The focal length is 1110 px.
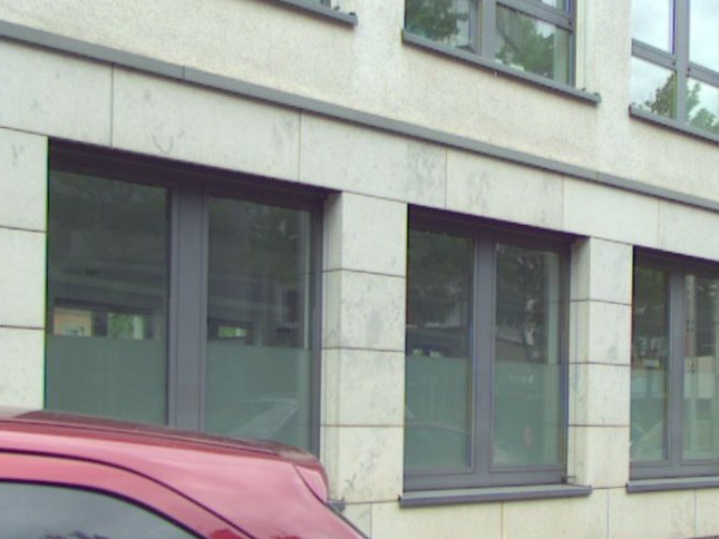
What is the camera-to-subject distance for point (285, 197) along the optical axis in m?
7.29

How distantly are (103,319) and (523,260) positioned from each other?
6926mm

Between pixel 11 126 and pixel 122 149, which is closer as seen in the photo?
pixel 11 126

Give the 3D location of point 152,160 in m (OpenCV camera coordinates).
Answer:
(-1.22, -0.61, 6.59)

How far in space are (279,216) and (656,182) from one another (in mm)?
3281

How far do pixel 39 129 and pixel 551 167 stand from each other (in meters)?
4.32

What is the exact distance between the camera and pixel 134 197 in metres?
8.85

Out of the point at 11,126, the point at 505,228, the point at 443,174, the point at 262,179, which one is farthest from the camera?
the point at 505,228

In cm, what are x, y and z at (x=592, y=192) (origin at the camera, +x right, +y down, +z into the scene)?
(191, -59, 923)

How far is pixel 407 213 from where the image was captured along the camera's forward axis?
7.75m

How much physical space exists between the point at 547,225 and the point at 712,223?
2242 millimetres

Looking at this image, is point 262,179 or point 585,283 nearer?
point 262,179

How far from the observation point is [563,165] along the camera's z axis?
892 centimetres

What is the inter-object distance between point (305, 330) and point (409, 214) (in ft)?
3.97

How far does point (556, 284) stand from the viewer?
9.45 m

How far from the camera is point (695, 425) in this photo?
10461 mm

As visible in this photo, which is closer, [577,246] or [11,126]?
[11,126]

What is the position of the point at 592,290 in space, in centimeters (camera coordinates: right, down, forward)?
(190, 17, 915)

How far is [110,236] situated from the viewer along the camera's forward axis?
10323 millimetres

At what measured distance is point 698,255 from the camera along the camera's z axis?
10.4m

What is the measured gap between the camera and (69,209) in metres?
9.46

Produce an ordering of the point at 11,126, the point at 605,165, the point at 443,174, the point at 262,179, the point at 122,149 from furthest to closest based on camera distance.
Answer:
the point at 605,165, the point at 443,174, the point at 262,179, the point at 122,149, the point at 11,126

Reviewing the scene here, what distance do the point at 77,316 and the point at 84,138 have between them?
3.13 feet
